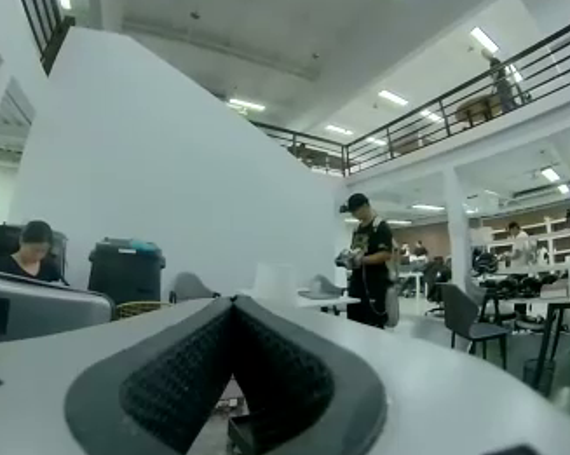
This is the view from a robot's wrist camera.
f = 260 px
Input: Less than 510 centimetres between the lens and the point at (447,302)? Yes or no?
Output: yes
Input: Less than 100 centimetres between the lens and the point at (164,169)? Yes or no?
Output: no
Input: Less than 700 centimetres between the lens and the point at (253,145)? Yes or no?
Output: yes
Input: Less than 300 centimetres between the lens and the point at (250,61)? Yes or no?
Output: no
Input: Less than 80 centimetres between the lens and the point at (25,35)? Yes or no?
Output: no
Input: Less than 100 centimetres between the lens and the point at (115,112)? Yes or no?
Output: no
